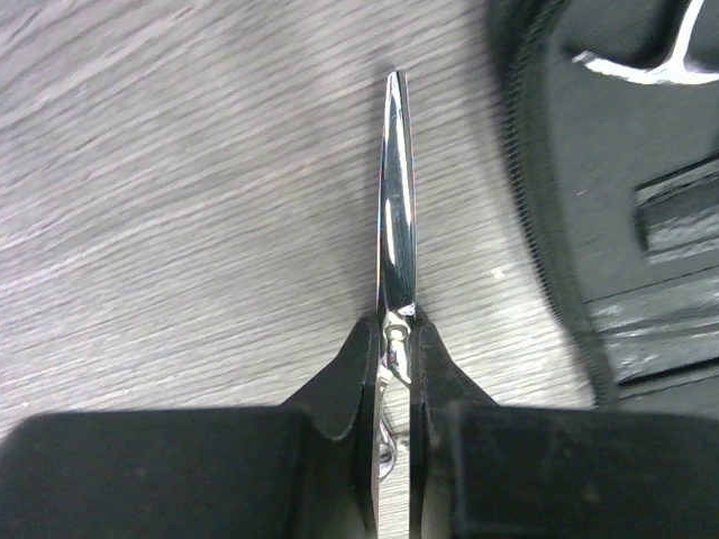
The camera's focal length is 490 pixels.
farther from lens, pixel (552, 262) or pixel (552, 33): pixel (552, 262)
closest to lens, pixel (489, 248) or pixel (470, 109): pixel (470, 109)
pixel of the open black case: (711, 258)
